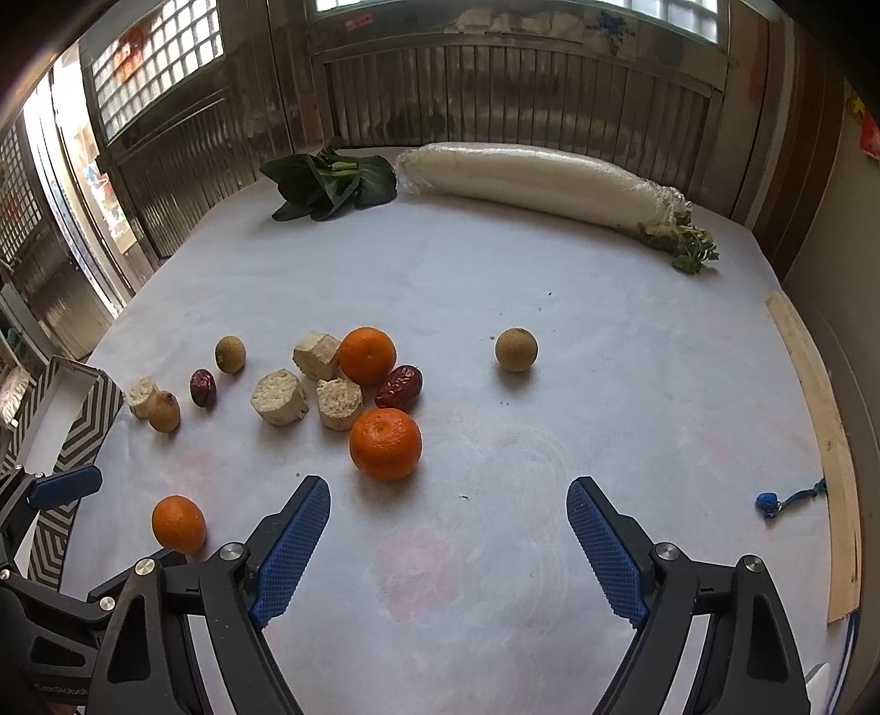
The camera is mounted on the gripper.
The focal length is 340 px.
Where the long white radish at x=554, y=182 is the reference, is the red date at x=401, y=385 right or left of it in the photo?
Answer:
Left
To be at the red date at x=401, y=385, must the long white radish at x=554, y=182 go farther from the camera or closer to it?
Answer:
Closer
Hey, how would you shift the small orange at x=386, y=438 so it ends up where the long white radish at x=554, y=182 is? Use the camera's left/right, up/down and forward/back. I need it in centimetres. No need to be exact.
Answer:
13cm to the right; 22cm up; 12cm forward
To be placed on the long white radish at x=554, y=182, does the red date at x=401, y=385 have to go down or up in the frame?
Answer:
Up
